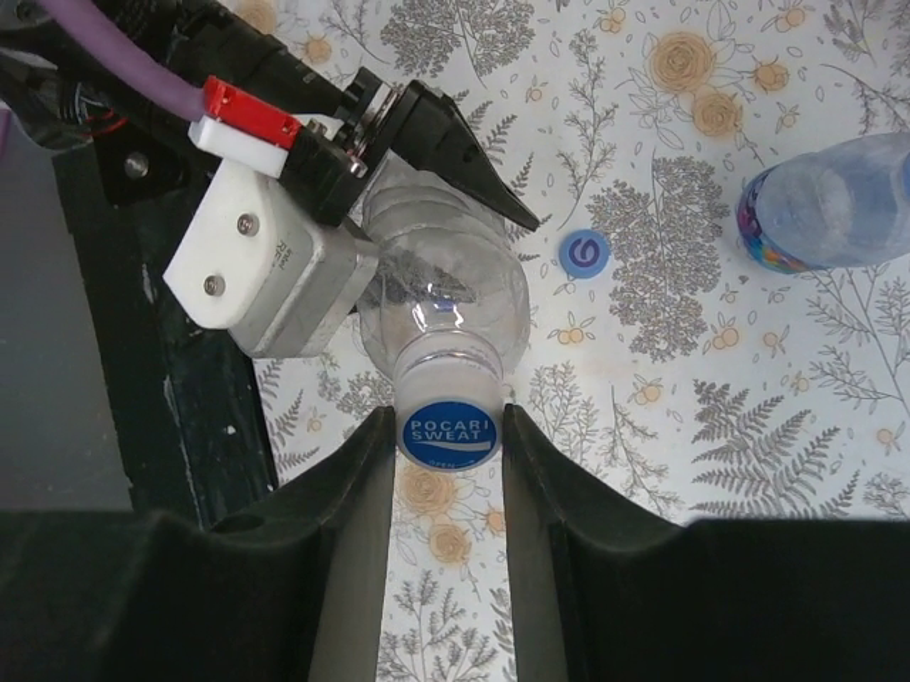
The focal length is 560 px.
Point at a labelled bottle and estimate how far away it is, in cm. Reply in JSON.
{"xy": [444, 309], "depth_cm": 16.2}
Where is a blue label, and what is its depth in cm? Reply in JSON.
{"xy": [447, 434], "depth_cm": 14.2}
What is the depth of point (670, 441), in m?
0.360
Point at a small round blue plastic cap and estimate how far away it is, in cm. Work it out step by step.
Pixel: (586, 247)
Edge pixels: (566, 272), (602, 235)
Size in pixels = sqrt((602 - 566)^2 + (272 - 235)^2) = 52 px
Physical size ≈ 3.2 cm
Depth = focal length * physical size / size in pixels = 560 * 3.2 / 52 = 34.5 cm
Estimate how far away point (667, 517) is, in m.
0.361
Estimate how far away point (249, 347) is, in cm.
14.8
